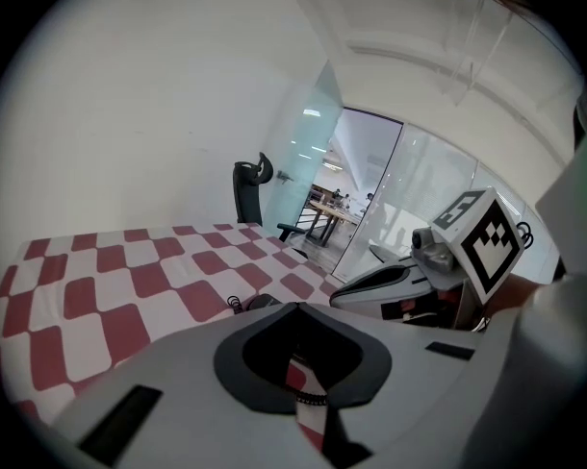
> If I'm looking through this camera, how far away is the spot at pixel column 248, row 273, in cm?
34.0
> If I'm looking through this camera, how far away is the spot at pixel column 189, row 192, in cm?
80.9
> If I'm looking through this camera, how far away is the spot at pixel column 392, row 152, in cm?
149.7
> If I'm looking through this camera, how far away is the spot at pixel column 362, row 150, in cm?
195.5
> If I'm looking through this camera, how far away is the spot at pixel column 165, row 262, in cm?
25.0
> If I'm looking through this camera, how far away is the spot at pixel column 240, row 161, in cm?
73.2
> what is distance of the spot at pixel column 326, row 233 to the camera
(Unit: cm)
318.6
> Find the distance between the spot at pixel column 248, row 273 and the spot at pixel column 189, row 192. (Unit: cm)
82.2
